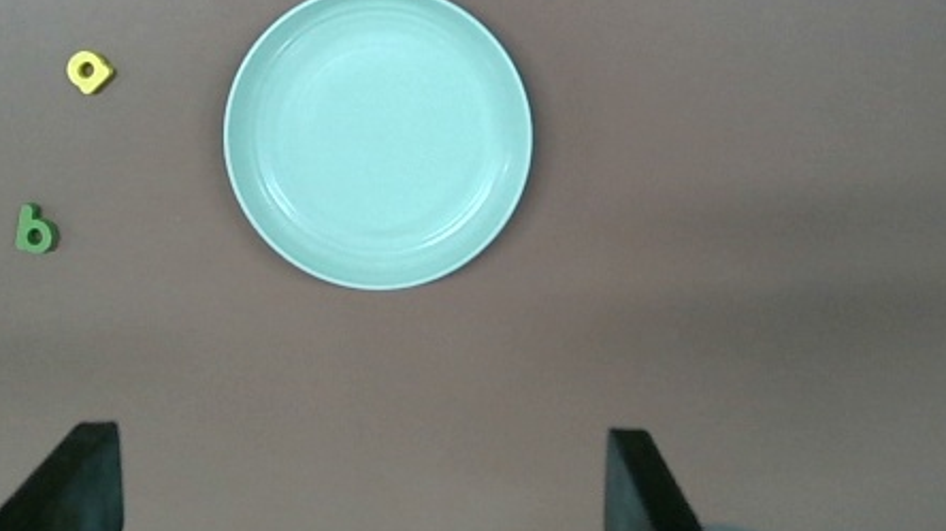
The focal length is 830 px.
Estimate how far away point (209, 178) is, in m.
0.564
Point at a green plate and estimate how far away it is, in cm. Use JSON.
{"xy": [380, 126], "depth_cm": 55.2}
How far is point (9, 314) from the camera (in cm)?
58.1
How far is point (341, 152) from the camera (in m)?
0.554
